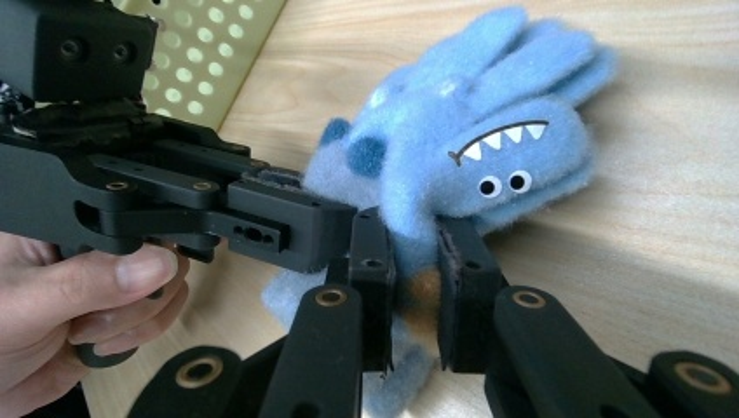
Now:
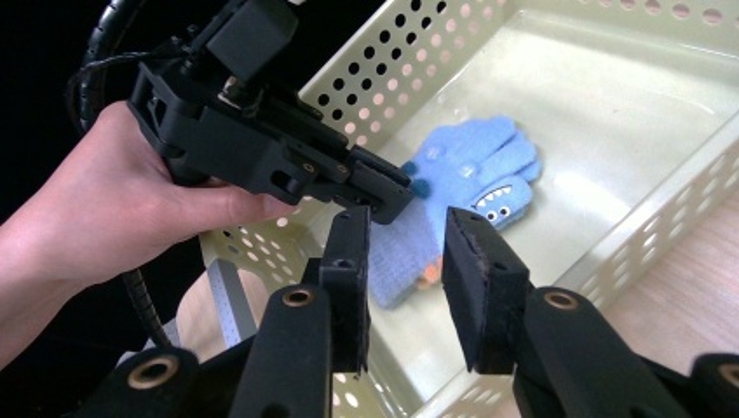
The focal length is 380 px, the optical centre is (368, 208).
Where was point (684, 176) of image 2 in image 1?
out of view
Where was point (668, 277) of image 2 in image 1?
[269, 47]
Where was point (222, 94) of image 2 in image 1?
moved
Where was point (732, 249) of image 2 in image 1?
[290, 16]
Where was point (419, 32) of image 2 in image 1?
out of view
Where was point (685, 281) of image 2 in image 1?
[274, 44]
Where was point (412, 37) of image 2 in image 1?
out of view
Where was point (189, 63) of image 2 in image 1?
moved
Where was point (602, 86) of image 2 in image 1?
out of view
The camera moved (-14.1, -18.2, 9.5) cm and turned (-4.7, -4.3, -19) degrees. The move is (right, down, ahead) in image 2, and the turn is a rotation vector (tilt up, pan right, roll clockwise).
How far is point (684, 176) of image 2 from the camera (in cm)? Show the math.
Same point in image 1: out of view, so can't triangulate
Estimated depth ≈ 11.0 cm
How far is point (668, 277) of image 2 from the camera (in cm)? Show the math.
Same point in image 1: (269, 47)
Lens distortion: small
Without the rotation = (269, 47) rotated by (4.7, 4.3, 19) degrees = (359, -8)
Disparity in x = 359 − 668 = -309 px
Pixels from centre = 359 − 368 = -9 px
Depth = (focal length × move right − pixels from centre × move ahead) ÷ disparity = (380 × (-14.1) − (-9) × 9.5) ÷ (-309) = (-5358 − (-85.5)) ÷ (-309) = -5272.5 ÷ (-309) = 17.1 cm
